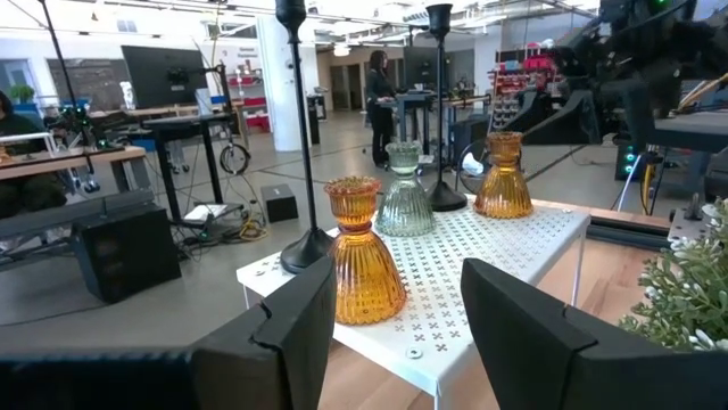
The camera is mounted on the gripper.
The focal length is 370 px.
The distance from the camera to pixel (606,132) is 0.38 metres.
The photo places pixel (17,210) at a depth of 2.54 metres.
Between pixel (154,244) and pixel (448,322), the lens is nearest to pixel (448,322).
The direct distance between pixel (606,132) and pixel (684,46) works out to 0.16 metres.
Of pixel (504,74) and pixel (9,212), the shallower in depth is pixel (9,212).
